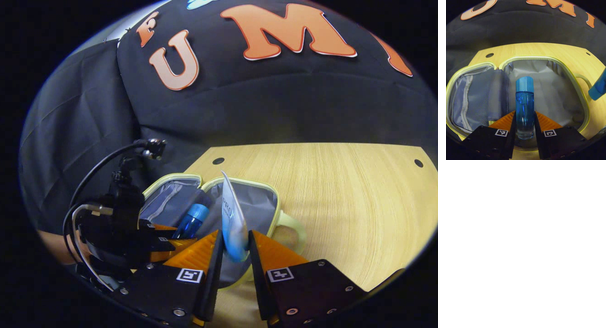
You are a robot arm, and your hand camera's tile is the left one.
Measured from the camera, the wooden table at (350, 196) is 23 centimetres away.
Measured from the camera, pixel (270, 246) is 10 centimetres away.
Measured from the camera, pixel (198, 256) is 9 centimetres away.
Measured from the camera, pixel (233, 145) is 65 centimetres away.
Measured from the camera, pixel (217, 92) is 47 centimetres away.
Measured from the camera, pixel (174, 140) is 77 centimetres away.
